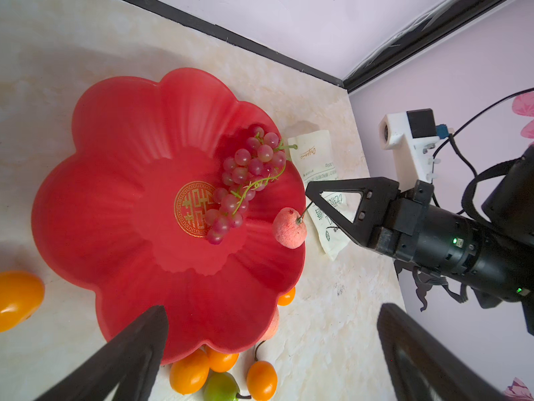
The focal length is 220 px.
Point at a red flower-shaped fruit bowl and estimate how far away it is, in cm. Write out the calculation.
Position in the image: (121, 194)
Edges: (61, 163), (301, 271)
Apparent size = sqrt((301 - 61)^2 + (271 - 163)^2) = 263 px
Physical size: about 23.8 cm
Distance = focal length * physical size / apparent size = 220 * 23.8 / 263 = 19.9 cm
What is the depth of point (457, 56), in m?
0.508
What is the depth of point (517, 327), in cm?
49.1
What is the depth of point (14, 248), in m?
0.156
